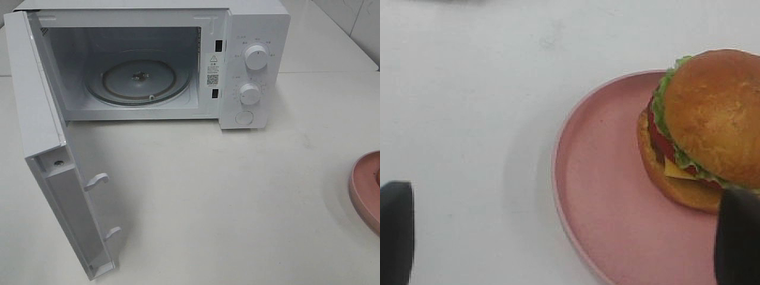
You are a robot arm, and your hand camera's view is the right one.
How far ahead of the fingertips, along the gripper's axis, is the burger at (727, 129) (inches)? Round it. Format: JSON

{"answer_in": 7}

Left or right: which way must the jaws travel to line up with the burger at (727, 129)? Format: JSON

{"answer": "right"}

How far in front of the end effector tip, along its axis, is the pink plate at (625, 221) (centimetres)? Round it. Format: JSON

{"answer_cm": 21}

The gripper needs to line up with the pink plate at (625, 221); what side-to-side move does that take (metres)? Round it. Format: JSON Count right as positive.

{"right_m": 0.04}

